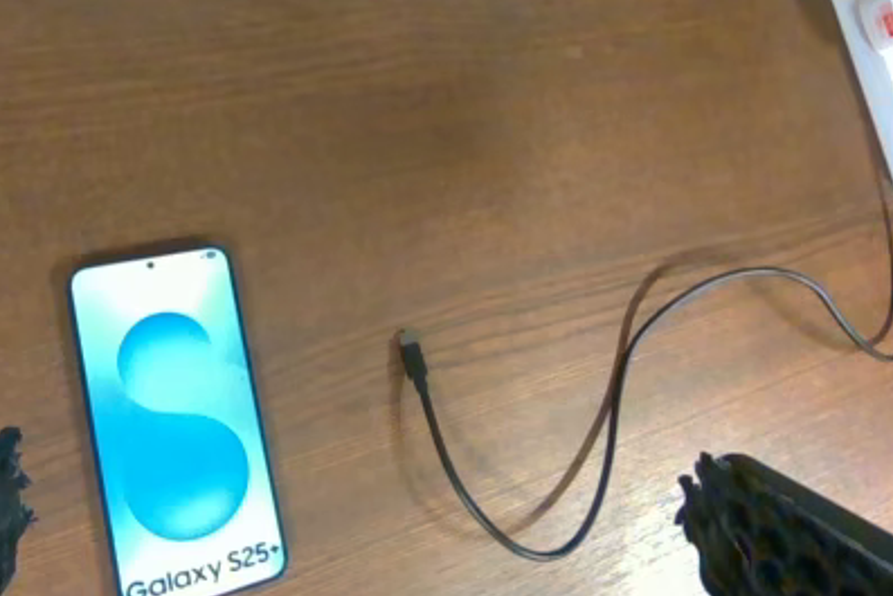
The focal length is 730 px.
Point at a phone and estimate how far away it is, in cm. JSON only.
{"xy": [176, 428], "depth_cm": 33.2}
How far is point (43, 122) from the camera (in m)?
0.346
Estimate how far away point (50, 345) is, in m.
0.328
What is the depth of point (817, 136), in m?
0.538
